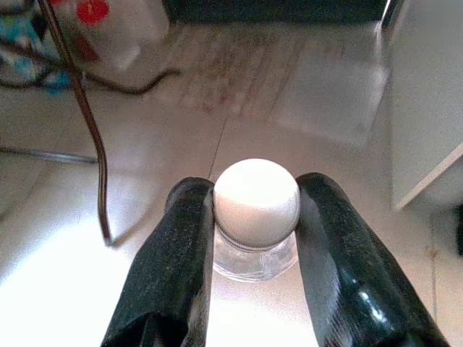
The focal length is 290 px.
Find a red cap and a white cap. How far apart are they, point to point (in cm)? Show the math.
Red cap: pixel (92, 11), depth ≈ 93.6 cm
White cap: pixel (256, 191), depth ≈ 8.6 cm
Difference across the image ≈ 70.8 cm
Depth difference = 93.6 − 8.6 = 85.0 cm
Distance = √(difference across the image² + depth difference²) = √(70.8² + 85.0²) = 110.6 cm
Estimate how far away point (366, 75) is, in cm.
92.2
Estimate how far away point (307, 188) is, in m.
0.085
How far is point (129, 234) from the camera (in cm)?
83.3
